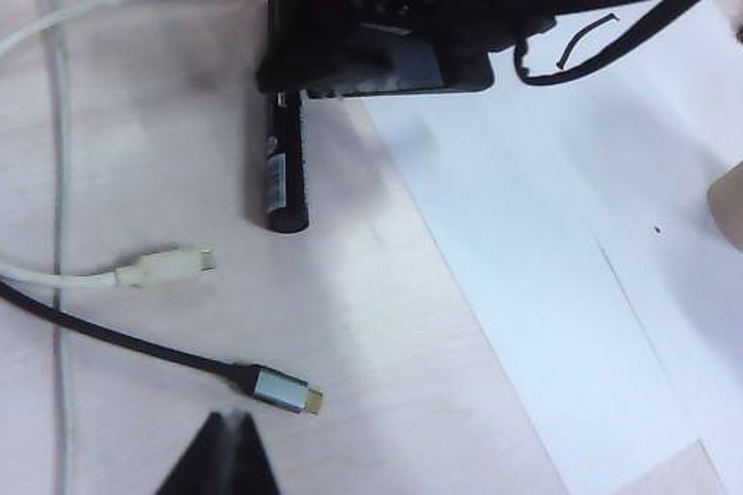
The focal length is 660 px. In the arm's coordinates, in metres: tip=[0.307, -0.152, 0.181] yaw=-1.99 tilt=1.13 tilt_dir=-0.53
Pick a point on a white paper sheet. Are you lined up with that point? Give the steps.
White paper sheet: pixel (561, 196)
Going straight down, the gripper lands: below the picture
Offset right in the picture ≈ 0.186 m
Offset up in the picture ≈ 0.166 m
Picture right, in the arm's axes = (cos(yaw), sin(yaw)) = (cos(-1.99), sin(-1.99)) = (-0.407, -0.913)
Picture up, in the arm's axes = (-sin(yaw), cos(yaw)) = (0.913, -0.407)
Move = offset right × picture right + offset up × picture up = 0.186 × (-0.407, -0.913) + 0.166 × (0.913, -0.407) = (0.076, -0.237) m
Goal = tip + move = (0.307, -0.152) + (0.076, -0.237) = (0.383, -0.389) m
Length of the move = √(0.076² + (-0.237)²) = 0.249 m
Lined up (within 0.02 m)? 0.249 ≥ 0.02, so no
